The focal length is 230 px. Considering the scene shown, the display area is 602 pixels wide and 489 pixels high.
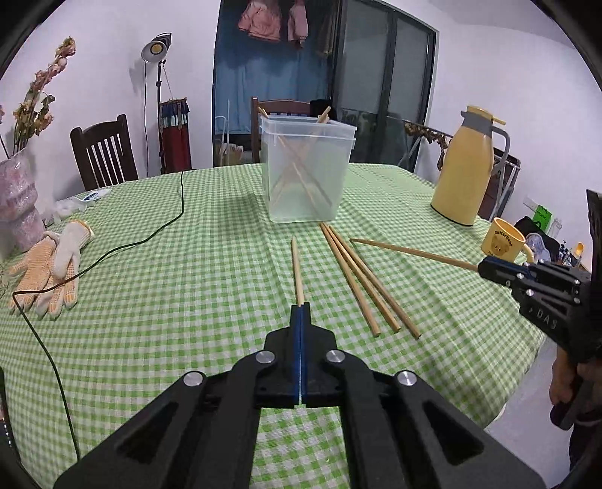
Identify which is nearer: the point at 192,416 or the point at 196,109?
the point at 192,416

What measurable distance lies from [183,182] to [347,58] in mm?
2129

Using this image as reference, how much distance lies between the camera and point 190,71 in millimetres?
1173

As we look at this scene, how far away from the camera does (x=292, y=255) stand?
1.073 feet

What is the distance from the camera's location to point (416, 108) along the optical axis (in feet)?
6.756

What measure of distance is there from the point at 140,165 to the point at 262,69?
6.893ft

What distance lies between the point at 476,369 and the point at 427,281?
5.84 inches

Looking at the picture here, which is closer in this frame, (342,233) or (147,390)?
(147,390)

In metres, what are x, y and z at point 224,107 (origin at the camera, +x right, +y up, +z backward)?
(-0.954, 1.890, -2.455)

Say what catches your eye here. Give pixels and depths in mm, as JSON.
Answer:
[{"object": "translucent tub", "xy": [307, 169], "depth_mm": 351}]

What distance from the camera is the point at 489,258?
0.535ft

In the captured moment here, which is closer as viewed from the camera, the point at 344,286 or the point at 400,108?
the point at 344,286

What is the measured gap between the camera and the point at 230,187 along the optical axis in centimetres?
51.2

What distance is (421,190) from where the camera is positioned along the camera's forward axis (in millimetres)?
640

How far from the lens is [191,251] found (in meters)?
0.313

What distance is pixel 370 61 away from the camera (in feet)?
5.347

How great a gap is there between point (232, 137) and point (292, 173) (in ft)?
9.454

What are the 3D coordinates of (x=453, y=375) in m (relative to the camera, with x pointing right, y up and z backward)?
(0.170, -0.133, -0.184)
